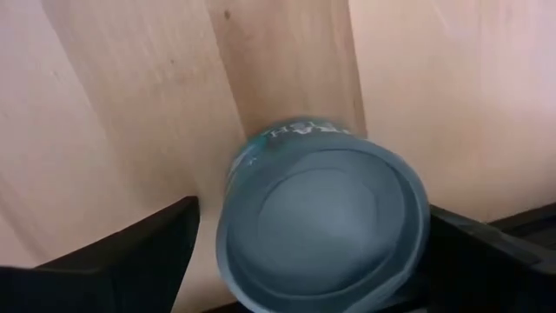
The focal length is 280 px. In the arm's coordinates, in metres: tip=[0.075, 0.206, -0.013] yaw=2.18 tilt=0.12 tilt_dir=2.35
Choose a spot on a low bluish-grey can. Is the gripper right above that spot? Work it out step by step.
Low bluish-grey can: at (321, 229)
Where the gripper would land: (303, 206)
Offset right in the image ≈ 0.000 m
Offset up in the image ≈ 0.006 m, ignoring height (the point only appears below the landing spot because of the viewpoint)
Image right, in the arm's axes = (cos(yaw), sin(yaw)) = (cos(2.18), sin(2.18)) = (-0.572, 0.820)
Image up, in the arm's axes = (-sin(yaw), cos(yaw)) = (-0.820, -0.572)
Move = offset right × image right + offset up × image up = 0.000 × (-0.572, 0.820) + 0.006 × (-0.820, -0.572) = (-0.005, -0.003) m
Goal = tip + move = (0.075, 0.206) + (-0.005, -0.003) = (0.070, 0.203) m
Distance to move = √((-0.005)² + (-0.003)²) = 0.006 m
Lined up (within 0.02 m)? 0.006 < 0.02, so yes
